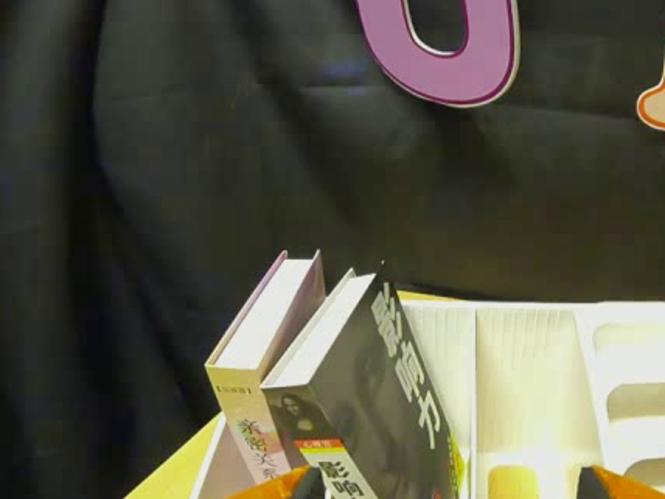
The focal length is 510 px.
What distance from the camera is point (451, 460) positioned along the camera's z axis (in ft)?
1.277

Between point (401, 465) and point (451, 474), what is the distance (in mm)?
106

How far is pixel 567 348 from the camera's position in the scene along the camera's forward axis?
0.366 meters

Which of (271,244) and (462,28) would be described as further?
(271,244)

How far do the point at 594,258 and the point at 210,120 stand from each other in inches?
22.29

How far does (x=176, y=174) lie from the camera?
70.7 cm

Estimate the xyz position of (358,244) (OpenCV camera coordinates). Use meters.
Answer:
(0.037, -0.008, 0.731)

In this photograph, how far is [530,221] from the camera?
22.98 inches

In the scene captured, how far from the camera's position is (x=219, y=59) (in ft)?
2.125

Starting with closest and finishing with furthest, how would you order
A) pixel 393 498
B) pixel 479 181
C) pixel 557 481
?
pixel 393 498 < pixel 557 481 < pixel 479 181

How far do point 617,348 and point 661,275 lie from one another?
11.59 inches

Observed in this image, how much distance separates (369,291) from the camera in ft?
1.100

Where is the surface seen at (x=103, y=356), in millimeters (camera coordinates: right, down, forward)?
(-372, 181, 715)

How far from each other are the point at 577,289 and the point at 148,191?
25.00 inches

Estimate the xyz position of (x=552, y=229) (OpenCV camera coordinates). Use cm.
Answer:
(27.2, -3.1, 57.5)

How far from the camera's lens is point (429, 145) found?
1.971 feet

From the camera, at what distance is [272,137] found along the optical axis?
0.684 metres

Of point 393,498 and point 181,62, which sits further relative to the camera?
point 181,62

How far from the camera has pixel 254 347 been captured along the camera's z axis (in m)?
0.269

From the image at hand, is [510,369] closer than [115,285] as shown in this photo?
Yes

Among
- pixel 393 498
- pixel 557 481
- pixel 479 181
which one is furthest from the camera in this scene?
pixel 479 181

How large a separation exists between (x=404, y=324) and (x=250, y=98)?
0.454 meters

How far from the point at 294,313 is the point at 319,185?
41.3 centimetres
